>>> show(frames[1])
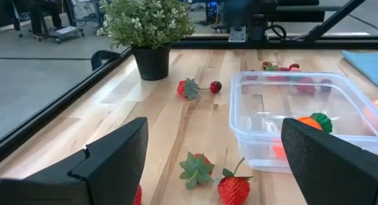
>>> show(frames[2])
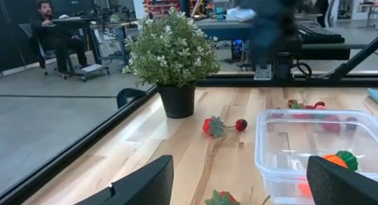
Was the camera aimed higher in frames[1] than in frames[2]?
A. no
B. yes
A

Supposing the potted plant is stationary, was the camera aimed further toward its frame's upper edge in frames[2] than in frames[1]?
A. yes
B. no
A

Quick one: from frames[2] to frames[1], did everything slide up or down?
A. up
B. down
A

